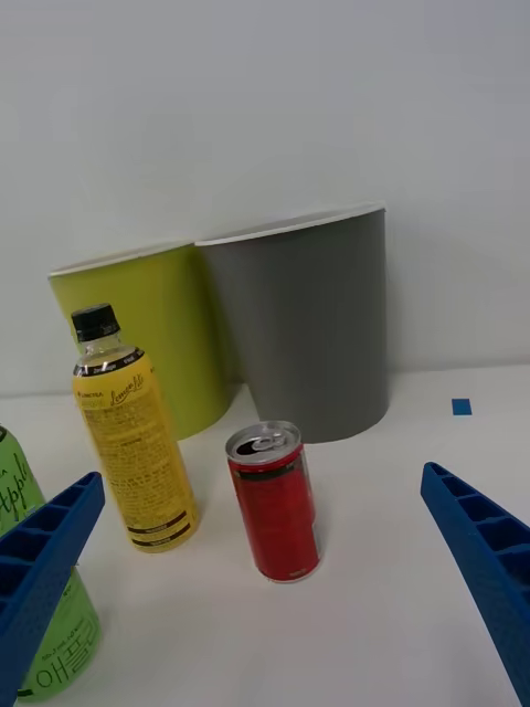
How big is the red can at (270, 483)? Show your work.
Actual size ≈ 11.3 cm
Endpoints: (259, 423), (290, 581)
Size in the image = √((290 − 259)² + (581 − 423)²) = 161 px
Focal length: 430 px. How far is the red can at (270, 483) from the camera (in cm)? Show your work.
Distance from the camera = focal length × actual size / size in the image = 430 × 11.3 / 161 = 30.2 cm
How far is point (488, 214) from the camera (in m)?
0.495
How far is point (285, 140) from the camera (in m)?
0.526
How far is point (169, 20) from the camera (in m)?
0.508
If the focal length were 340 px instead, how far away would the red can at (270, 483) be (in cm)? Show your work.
Distance from the camera = focal length × actual size / size in the image = 340 × 11.3 / 161 = 23.9 cm
